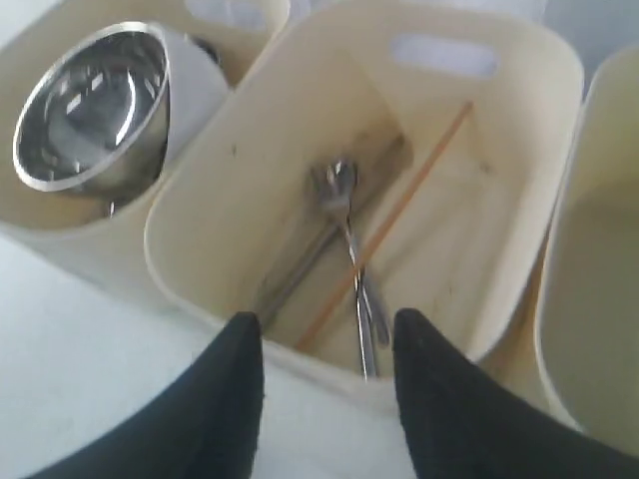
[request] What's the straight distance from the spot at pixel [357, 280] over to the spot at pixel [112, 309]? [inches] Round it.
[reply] Around 7 inches.
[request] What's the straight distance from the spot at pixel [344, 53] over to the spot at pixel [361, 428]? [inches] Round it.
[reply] Around 10 inches.
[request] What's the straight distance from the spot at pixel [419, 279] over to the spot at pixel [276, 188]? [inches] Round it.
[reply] Around 5 inches.
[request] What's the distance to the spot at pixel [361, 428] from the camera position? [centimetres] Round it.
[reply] Around 32 centimetres.
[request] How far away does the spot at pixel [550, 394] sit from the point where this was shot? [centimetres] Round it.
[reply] Around 19 centimetres.
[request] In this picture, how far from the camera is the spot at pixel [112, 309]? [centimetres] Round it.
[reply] Around 38 centimetres.
